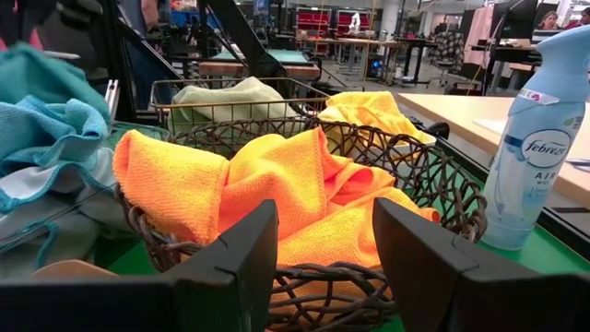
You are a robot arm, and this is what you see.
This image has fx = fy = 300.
To reach the dark woven wicker bowl at (x=433, y=180), the hand has to go right.
The blue-capped spray bottle at (x=546, y=115) lies ahead of the gripper tips, along the gripper axis, by 19.7 centimetres.
Along the tool axis, the dark woven wicker bowl at (x=433, y=180) sits beyond the tool tip by 20.3 centimetres.
With respect to the fingers, the blue-capped spray bottle at (x=546, y=115) is located on the right.
